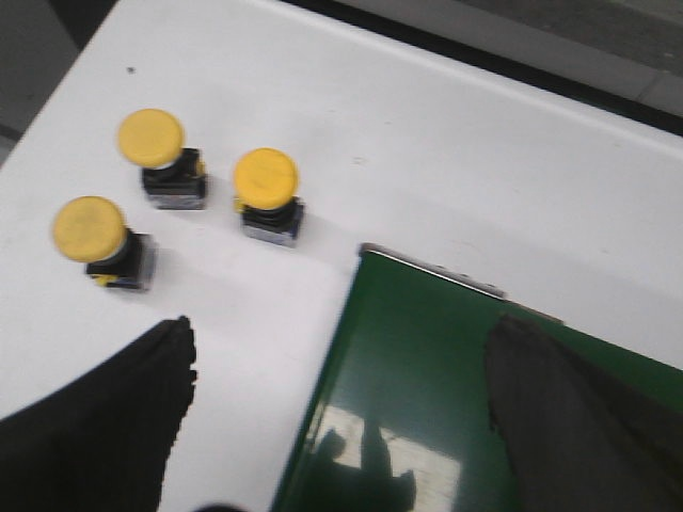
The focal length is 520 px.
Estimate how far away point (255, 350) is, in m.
0.332
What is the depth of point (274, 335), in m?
0.336
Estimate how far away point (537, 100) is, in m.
0.415
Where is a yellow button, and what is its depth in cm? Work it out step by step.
Location: (151, 133)
Edges: (118, 138), (183, 138)
Apparent size = 183 - 118 = 65 px
Actual size ≈ 3.6 cm
Distance = focal length × actual size / apparent size = 520 × 3.6 / 65 = 28.8 cm
